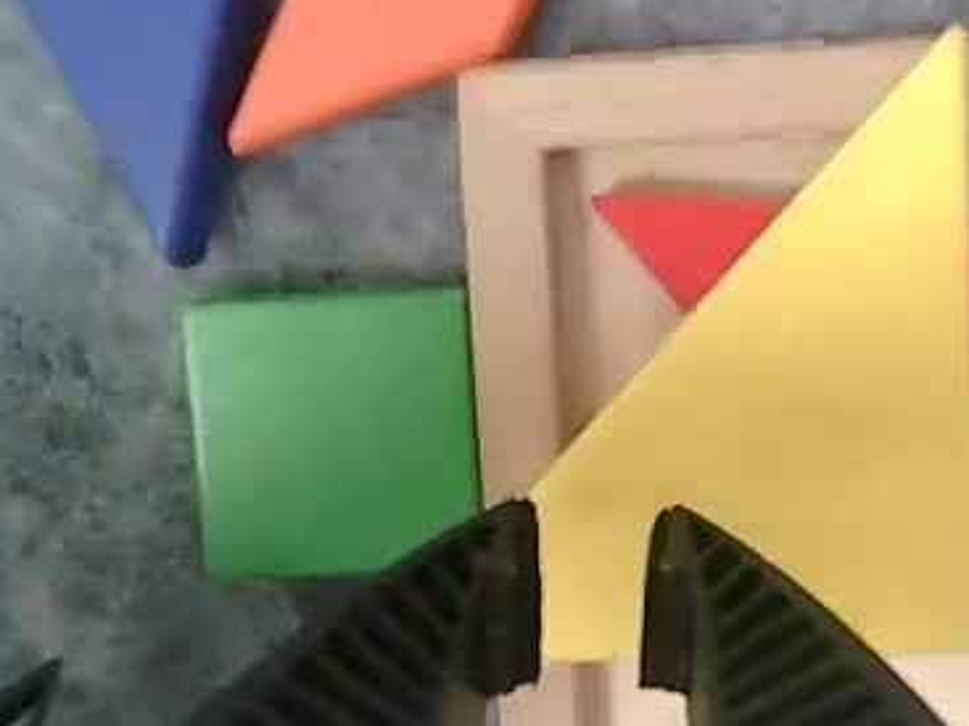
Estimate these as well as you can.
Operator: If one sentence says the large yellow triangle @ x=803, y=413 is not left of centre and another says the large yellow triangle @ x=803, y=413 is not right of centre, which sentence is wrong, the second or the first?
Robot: the second
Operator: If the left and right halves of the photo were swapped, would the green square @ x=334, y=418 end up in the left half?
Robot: no
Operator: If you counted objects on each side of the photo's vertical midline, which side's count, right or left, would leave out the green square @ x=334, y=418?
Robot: right
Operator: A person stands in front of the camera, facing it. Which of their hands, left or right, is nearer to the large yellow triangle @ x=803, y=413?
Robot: left
